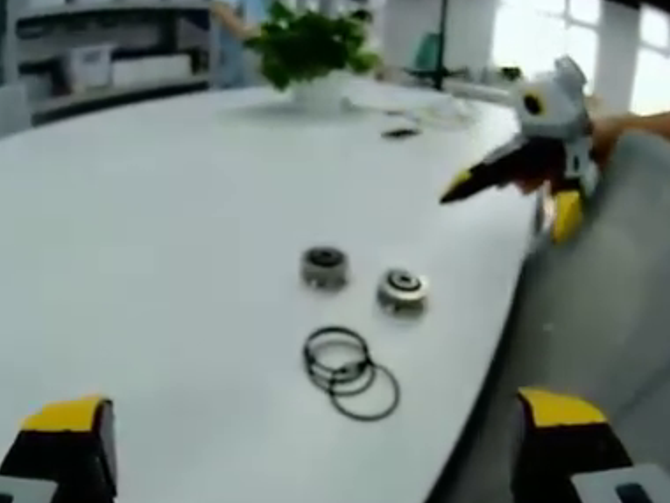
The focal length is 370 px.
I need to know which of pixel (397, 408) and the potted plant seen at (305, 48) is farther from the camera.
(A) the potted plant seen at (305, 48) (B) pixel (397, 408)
A
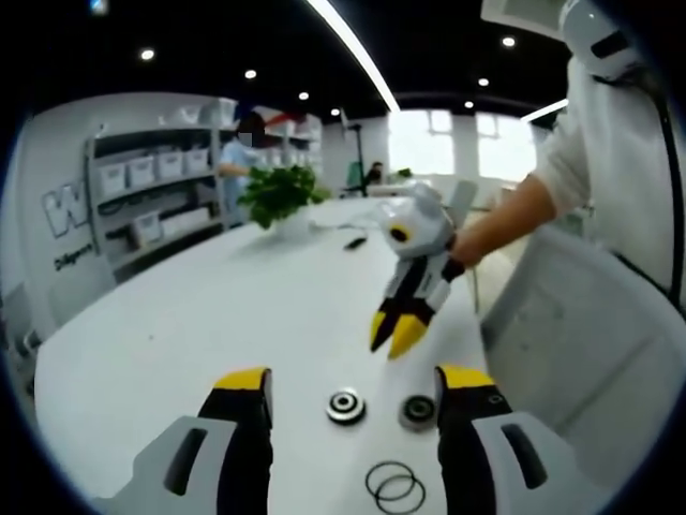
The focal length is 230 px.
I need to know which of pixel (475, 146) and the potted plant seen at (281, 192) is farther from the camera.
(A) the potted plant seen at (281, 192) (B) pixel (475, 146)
B
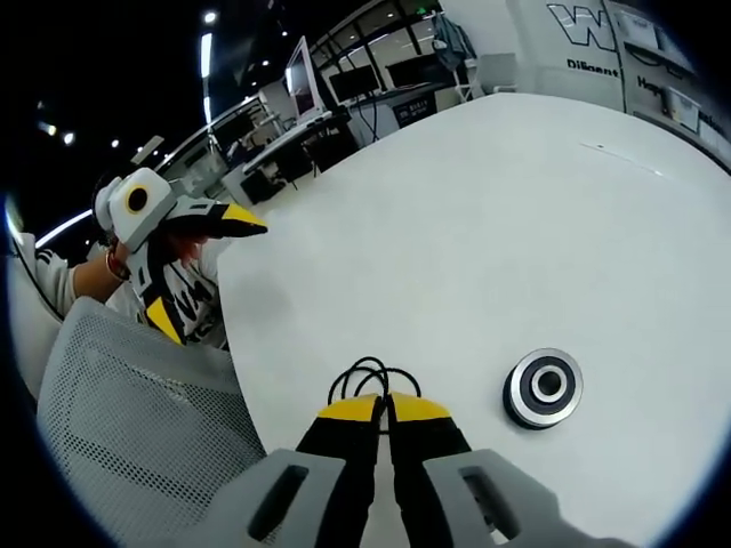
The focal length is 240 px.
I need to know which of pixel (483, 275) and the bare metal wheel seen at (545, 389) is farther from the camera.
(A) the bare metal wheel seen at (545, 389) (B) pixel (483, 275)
B
